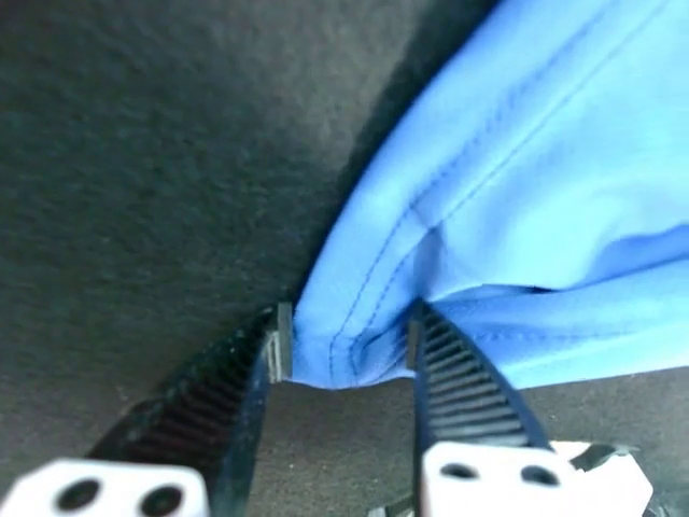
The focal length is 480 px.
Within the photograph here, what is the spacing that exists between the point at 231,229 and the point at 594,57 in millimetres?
88

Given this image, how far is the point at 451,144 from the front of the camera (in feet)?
0.351

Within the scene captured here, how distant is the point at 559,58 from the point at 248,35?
0.204ft

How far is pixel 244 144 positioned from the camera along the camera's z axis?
0.358 ft

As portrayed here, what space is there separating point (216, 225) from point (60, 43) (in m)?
0.048

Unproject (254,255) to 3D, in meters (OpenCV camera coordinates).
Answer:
(-0.023, 0.000, 0.125)

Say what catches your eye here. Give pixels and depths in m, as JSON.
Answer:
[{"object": "blue shirt", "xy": [517, 194], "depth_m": 0.114}]

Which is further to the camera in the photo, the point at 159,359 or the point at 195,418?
the point at 159,359

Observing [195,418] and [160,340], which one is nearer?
[195,418]

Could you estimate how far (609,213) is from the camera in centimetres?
12.3

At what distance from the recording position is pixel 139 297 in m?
0.129

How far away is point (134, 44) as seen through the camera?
97 mm

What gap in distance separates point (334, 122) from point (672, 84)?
7.3 cm

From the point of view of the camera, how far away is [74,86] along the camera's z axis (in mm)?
100

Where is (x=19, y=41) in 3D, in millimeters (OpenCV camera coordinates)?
(-64, -42, 95)

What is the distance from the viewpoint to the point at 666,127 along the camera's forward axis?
0.356 ft

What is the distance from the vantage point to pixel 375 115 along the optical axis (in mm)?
108
